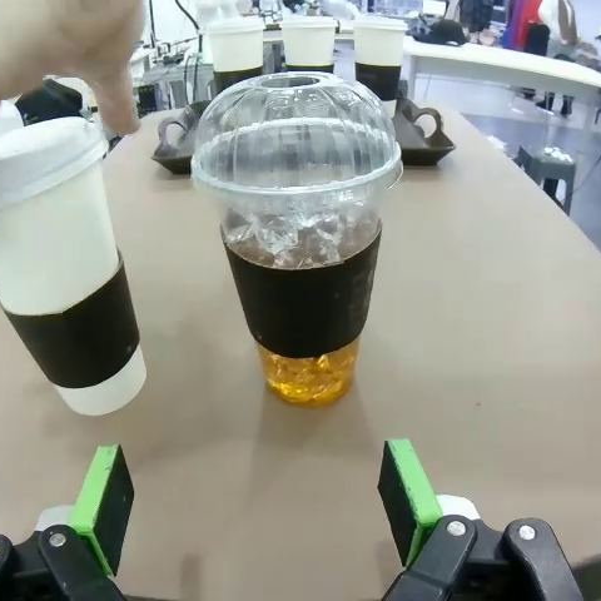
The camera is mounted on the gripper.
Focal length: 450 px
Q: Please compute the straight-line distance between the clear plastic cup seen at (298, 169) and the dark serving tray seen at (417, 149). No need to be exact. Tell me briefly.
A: Somewhere around 16 in.
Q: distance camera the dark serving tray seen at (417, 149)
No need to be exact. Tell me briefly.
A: It's 20 in away.
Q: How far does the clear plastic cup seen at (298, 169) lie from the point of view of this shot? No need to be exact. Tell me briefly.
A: I'd estimate 6 in.
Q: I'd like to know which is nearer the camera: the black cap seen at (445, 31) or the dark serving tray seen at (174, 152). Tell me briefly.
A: Pretty sure it's the dark serving tray.
